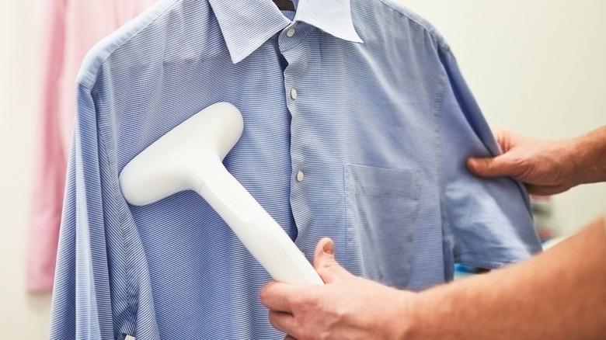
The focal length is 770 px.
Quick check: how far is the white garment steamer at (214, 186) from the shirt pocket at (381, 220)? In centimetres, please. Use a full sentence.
The direct distance between the white garment steamer at (214, 186) and the shirt pocket at (381, 220) works out to 26.3 centimetres.
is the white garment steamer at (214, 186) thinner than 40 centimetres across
Yes
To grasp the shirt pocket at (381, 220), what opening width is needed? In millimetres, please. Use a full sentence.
The estimated width of the shirt pocket at (381, 220) is 88 millimetres.
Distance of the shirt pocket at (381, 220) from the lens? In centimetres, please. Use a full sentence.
In camera coordinates, the shirt pocket at (381, 220) has a depth of 99.2 centimetres.
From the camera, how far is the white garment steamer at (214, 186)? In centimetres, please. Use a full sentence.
The white garment steamer at (214, 186) is at a depth of 82.3 centimetres.
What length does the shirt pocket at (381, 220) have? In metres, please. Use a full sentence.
The overall length of the shirt pocket at (381, 220) works out to 0.151 metres.
